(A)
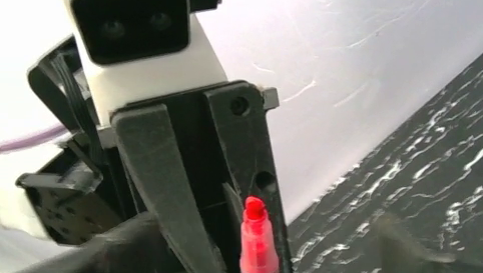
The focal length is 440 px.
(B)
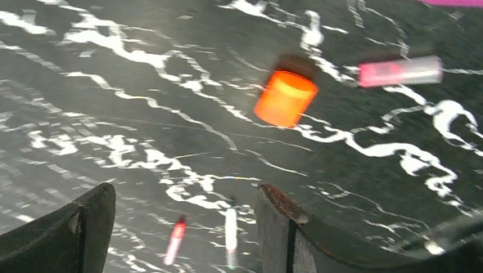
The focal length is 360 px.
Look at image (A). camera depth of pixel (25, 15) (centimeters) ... 65.2
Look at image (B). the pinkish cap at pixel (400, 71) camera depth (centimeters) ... 20.4
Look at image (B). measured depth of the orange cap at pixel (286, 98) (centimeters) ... 21.7
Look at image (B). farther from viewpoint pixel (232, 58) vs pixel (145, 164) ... pixel (145, 164)
